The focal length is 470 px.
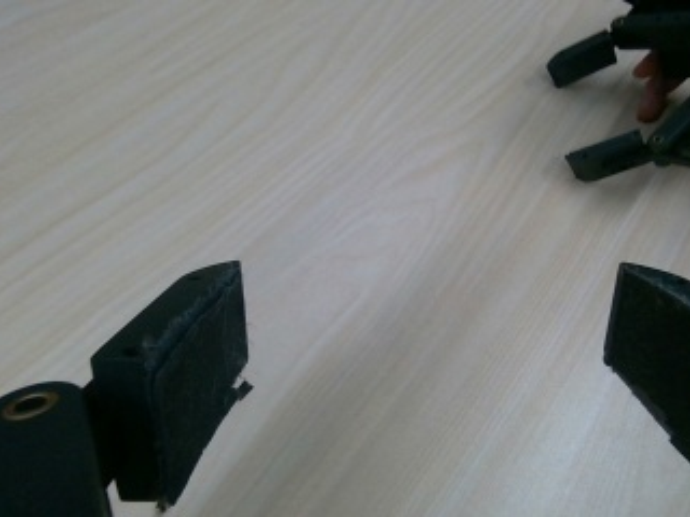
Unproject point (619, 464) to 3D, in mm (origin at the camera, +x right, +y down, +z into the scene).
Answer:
(125, 94, 201)

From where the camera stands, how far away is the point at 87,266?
0.24m

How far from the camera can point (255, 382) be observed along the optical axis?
215mm

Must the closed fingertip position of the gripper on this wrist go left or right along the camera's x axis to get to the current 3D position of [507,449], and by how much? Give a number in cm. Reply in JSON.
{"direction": "right", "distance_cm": 5.3}

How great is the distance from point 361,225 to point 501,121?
0.12 m

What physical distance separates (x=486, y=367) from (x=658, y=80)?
0.709ft

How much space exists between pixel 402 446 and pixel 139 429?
15.9cm

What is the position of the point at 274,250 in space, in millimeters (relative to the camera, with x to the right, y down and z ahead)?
(-35, -4, 245)

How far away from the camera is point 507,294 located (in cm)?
23.8

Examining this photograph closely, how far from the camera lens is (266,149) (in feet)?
0.90

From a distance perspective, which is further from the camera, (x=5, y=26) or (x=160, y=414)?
(x=5, y=26)

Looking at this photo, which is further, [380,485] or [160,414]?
[380,485]

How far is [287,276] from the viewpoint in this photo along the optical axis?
23.9 centimetres

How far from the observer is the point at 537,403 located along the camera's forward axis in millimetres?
213

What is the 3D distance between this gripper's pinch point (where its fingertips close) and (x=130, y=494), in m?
0.07

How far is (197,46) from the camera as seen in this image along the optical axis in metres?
0.31

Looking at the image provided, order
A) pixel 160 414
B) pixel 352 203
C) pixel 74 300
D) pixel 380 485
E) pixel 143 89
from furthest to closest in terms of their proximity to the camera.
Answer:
pixel 143 89 > pixel 352 203 > pixel 74 300 > pixel 380 485 > pixel 160 414

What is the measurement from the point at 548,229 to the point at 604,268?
3.7 cm

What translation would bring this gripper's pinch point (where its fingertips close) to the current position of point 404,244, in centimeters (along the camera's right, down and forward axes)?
(1.2, -1.5, 13.7)

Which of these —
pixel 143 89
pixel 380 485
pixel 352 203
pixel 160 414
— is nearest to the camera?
pixel 160 414

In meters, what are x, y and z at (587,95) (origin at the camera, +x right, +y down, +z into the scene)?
(0.168, -0.113, 0.310)

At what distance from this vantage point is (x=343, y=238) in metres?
0.25

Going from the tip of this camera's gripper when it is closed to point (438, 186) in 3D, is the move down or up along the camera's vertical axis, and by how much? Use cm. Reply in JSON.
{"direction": "up", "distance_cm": 5.0}

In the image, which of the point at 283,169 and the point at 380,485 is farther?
the point at 283,169

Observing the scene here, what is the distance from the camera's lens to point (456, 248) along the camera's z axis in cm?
25.0

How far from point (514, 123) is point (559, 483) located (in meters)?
0.21

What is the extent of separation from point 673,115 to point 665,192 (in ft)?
0.21
